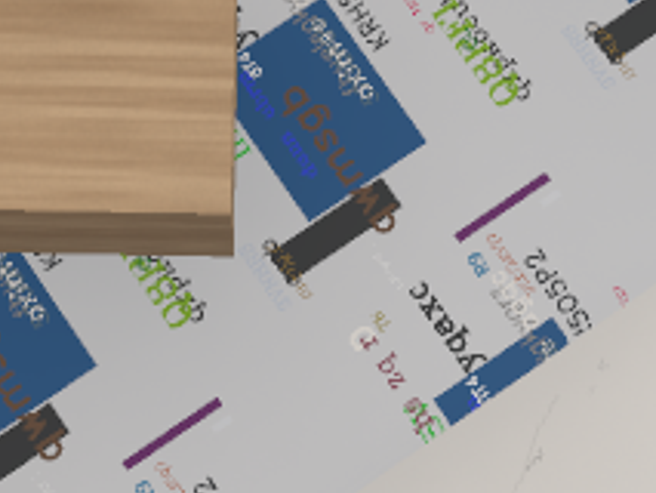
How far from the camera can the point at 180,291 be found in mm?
200

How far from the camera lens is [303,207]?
8.01 inches

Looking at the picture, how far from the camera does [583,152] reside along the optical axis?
20.8cm

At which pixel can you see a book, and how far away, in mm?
(78,399), 196 mm

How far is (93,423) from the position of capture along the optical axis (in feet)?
0.643

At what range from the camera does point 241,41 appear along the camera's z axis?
207 mm

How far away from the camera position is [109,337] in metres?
0.198

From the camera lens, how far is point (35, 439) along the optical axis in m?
0.195

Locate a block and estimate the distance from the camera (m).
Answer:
[90,90], 0.165 m

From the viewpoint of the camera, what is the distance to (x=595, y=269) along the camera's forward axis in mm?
205
